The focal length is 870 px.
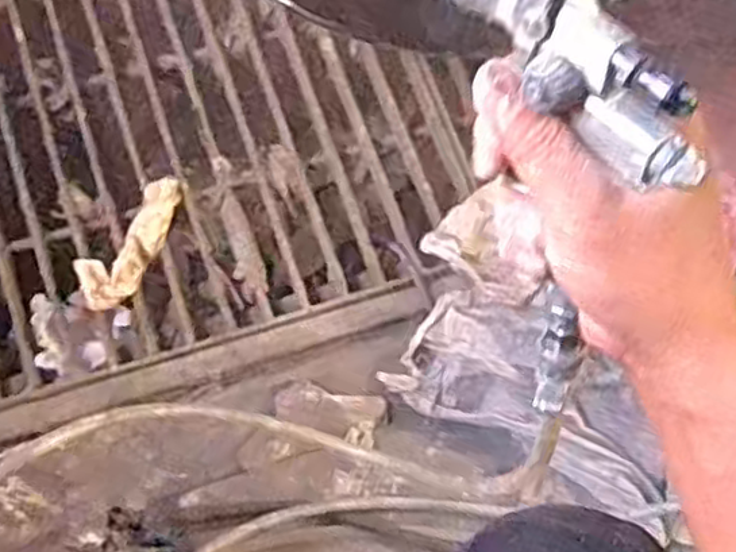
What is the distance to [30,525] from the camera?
0.86 m

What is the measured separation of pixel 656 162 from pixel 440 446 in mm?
617

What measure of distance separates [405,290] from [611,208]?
611mm

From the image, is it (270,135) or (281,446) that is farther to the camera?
(270,135)

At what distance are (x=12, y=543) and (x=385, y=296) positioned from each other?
463mm

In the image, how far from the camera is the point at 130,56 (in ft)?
3.42

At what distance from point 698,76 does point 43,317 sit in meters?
0.68

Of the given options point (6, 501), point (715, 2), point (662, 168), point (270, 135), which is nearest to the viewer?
point (662, 168)

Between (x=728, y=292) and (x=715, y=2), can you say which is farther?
(x=715, y=2)

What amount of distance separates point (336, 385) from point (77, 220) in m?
0.34

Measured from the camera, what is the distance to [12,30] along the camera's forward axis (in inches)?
41.05

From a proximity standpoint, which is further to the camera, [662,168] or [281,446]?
[281,446]

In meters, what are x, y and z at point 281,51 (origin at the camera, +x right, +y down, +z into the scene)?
(-0.103, -0.259, 1.065)

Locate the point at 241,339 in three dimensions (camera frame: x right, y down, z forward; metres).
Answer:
(-0.136, 0.069, 0.926)

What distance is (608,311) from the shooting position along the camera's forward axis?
356 mm

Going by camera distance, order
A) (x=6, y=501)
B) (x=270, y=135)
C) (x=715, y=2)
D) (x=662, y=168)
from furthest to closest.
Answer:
(x=270, y=135) → (x=6, y=501) → (x=715, y=2) → (x=662, y=168)

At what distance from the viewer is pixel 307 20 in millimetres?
1092

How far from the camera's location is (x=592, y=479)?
874mm

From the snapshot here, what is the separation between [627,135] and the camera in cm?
33.2

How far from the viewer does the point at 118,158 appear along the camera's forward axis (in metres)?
0.99

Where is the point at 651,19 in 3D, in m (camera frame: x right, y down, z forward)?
(0.240, -0.214, 0.781)

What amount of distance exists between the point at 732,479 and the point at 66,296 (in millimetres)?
744

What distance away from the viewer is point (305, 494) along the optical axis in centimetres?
88.8
